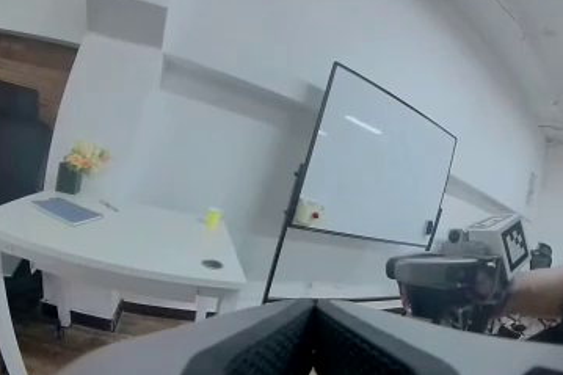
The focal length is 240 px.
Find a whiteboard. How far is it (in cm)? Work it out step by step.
Location: (380, 157)
Opposite edges: (360, 236), (395, 97)
Size in the image = √((395 - 360)² + (236 - 97)²) = 143 px
Physical size ≈ 86.1 cm
Distance from the camera = focal length · physical size / size in the image = 240 · 86.1 / 143 = 144.5 cm
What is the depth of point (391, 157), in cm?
138.7
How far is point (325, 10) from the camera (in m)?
1.227
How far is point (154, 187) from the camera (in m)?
1.121
